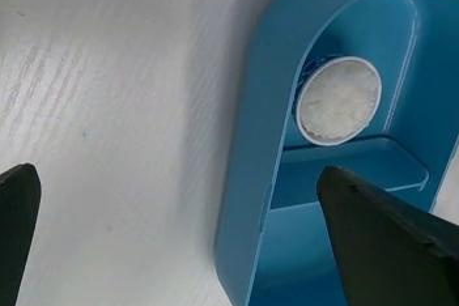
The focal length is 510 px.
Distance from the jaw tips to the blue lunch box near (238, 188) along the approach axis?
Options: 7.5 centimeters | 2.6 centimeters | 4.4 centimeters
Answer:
4.4 centimeters
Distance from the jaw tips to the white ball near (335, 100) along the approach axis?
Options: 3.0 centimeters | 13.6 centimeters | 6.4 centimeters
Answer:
6.4 centimeters
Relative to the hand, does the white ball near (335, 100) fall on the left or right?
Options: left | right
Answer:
right
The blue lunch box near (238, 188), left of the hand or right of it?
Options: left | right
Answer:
right
